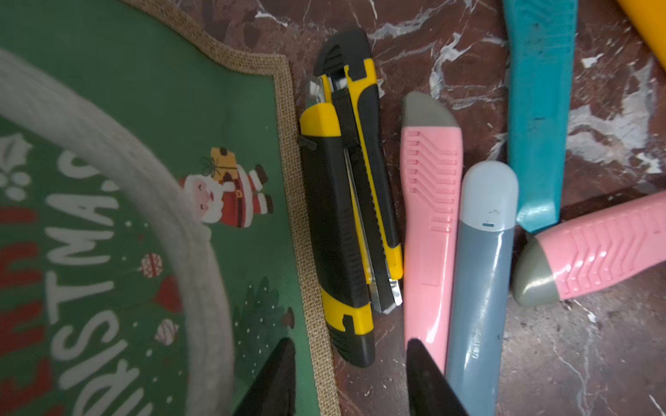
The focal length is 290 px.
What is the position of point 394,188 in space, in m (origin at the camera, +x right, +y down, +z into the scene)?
(0.040, -0.012, 0.180)

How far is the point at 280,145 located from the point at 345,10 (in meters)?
0.09

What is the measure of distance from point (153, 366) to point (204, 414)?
0.03 m

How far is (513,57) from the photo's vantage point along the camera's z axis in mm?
144

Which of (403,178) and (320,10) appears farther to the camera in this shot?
(320,10)

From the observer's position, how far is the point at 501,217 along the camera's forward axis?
0.476ft

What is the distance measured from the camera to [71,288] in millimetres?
98

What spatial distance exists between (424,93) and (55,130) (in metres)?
0.16

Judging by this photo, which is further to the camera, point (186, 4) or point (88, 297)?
point (186, 4)

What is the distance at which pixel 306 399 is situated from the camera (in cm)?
19.0

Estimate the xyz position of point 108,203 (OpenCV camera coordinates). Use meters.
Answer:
(-0.083, -0.002, 0.113)

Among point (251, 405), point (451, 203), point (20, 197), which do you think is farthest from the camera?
point (451, 203)

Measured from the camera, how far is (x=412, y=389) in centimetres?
8.6

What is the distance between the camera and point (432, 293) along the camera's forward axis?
0.16m

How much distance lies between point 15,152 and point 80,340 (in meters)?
0.06

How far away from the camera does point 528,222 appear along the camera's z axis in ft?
0.49

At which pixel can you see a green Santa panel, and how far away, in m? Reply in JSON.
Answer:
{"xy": [123, 117], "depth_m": 0.119}

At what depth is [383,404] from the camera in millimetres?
190
